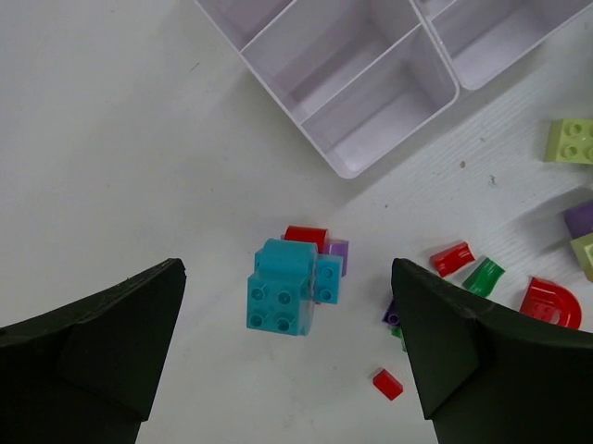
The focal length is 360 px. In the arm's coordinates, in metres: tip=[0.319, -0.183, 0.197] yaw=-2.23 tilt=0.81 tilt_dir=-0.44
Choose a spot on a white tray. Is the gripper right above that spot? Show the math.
White tray: pixel (402, 53)
Going straight down, the gripper lands at: (338, 222)
Gap right in the image ≈ 0.050 m
Gap up in the image ≈ 0.120 m
Image right, in the arm's axes = (cos(yaw), sin(yaw)) = (cos(-2.23), sin(-2.23)) = (-0.612, -0.790)
Image up, in the arm's axes = (-sin(yaw), cos(yaw)) = (0.790, -0.612)
Move = gap right · image right + gap up · image up = 0.050 · (-0.612, -0.790) + 0.120 · (0.790, -0.612) = (0.064, -0.113) m
Target = tip + move = (0.319, -0.183) + (0.064, -0.113) = (0.383, -0.296) m
Distance to move = √(0.064² + (-0.113)²) = 0.130 m
Lined up (within 0.02 m)? 0.130 ≥ 0.02, so no
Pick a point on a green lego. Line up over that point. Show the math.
Green lego: pixel (571, 134)
Going straight down, the gripper lands at: (338, 222)
Gap right in the image ≈ 0.173 m
Gap up in the image ≈ 0.071 m
Image right, in the arm's axes = (cos(yaw), sin(yaw)) = (cos(-2.23), sin(-2.23)) = (-0.612, -0.790)
Image up, in the arm's axes = (-sin(yaw), cos(yaw)) = (0.790, -0.612)
Move = gap right · image right + gap up · image up = 0.173 · (-0.612, -0.790) + 0.071 · (0.790, -0.612) = (-0.050, -0.180) m
Target = tip + move = (0.319, -0.183) + (-0.050, -0.180) = (0.269, -0.363) m
Distance to move = √((-0.050)² + (-0.180)²) = 0.187 m
Already lined up (within 0.02 m)? 0.187 ≥ 0.02, so no
